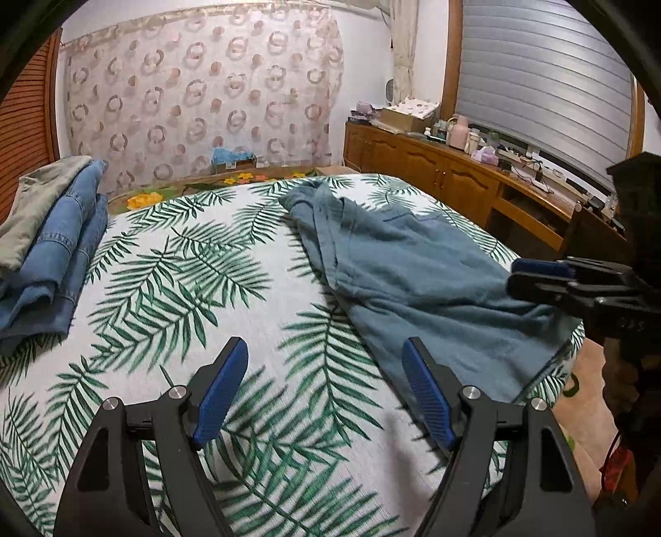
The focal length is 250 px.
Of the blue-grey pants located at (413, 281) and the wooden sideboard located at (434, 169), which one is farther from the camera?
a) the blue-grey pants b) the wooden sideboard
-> b
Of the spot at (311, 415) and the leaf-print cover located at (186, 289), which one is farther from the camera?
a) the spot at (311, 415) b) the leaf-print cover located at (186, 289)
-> b
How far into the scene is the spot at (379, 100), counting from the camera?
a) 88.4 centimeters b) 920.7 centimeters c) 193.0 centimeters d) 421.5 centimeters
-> c
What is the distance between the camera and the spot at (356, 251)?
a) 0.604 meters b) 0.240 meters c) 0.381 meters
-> b
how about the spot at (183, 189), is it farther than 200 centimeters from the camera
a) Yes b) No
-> b
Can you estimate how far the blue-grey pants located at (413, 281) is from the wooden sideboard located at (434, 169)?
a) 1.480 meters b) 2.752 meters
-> a
